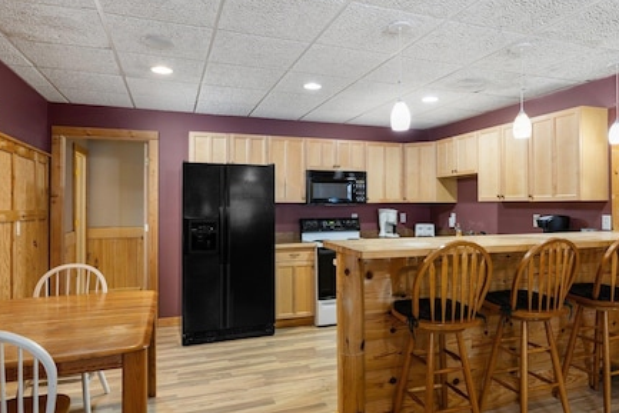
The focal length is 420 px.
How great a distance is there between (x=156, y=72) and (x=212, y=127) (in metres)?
1.48

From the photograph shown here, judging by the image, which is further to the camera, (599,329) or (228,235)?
(228,235)

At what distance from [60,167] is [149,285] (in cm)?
152

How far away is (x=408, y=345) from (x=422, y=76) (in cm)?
220

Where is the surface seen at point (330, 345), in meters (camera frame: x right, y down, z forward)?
(0.22, 1.35, 4.04)

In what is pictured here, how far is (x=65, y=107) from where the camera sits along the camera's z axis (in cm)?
458

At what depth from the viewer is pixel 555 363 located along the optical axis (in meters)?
2.37

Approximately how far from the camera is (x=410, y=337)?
230cm

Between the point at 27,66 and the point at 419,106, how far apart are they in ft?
11.5

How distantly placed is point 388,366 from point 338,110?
3.03m

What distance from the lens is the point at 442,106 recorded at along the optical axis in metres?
4.45

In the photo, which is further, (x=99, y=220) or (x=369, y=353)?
(x=99, y=220)

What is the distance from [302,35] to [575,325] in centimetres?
257

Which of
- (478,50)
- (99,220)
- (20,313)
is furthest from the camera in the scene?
(99,220)

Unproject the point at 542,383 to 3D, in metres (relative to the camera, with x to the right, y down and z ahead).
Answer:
(1.62, 1.23, 2.79)

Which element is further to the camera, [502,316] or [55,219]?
[55,219]

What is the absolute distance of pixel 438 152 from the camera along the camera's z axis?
17.3ft

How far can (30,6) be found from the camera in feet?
7.84

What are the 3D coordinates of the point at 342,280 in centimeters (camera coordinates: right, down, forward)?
(20, 44, 244)

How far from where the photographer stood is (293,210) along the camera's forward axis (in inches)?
208

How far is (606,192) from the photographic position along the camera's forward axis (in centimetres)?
340

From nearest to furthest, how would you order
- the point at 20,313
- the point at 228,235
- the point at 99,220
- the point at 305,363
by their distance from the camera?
1. the point at 20,313
2. the point at 305,363
3. the point at 228,235
4. the point at 99,220

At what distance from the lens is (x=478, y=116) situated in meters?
4.90
